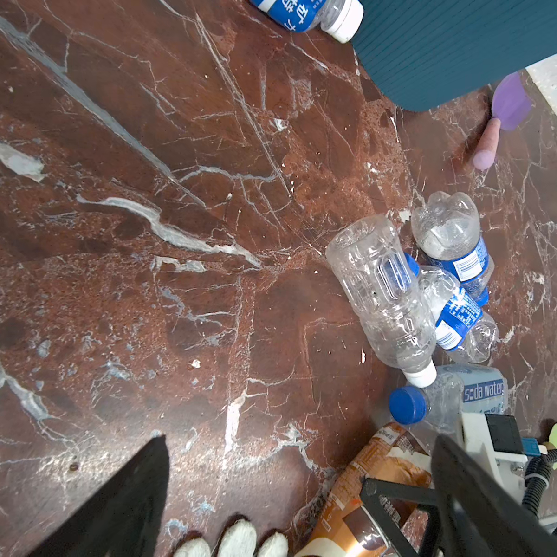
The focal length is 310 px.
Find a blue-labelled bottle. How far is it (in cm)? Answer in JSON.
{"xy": [445, 219], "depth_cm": 30.6}
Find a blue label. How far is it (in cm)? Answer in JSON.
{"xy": [296, 22], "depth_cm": 24.8}
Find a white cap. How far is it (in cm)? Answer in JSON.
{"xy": [346, 26], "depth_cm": 26.3}
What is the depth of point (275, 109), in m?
0.267
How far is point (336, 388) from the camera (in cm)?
29.3
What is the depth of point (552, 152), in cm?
61.5
